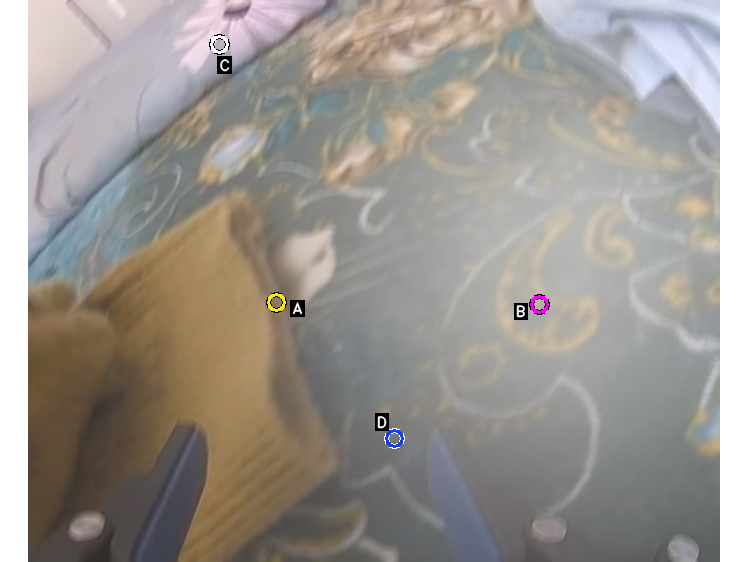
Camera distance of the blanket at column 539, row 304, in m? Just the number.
0.172
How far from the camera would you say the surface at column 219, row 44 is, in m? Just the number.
0.469
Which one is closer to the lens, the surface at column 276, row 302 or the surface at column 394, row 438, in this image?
surface at column 394, row 438
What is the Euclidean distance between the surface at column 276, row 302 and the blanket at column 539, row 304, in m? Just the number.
0.113
